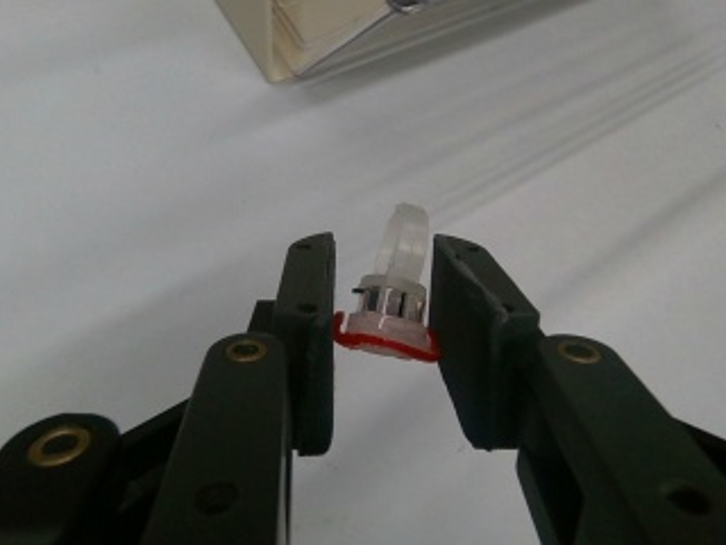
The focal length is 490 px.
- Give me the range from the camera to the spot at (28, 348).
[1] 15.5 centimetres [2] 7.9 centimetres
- [1]
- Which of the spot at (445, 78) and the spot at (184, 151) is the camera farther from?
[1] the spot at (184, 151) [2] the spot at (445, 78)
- [2]
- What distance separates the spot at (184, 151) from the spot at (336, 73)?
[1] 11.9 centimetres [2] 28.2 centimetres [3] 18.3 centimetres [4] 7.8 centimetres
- [4]
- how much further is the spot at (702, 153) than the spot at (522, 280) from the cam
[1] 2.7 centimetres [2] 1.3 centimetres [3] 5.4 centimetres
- [3]
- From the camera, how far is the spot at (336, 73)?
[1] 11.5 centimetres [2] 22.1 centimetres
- [2]
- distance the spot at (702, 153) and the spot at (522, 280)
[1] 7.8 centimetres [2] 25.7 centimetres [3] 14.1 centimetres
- [3]
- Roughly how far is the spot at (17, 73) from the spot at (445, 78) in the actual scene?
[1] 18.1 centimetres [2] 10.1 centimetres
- [1]
